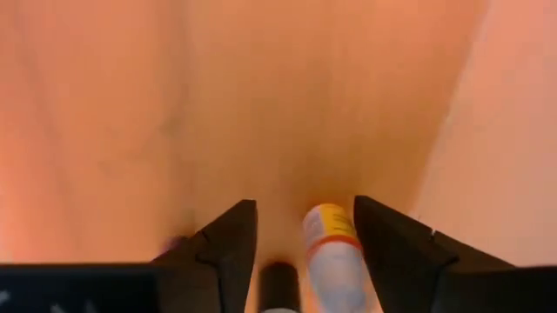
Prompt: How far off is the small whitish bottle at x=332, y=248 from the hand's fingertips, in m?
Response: 0.031

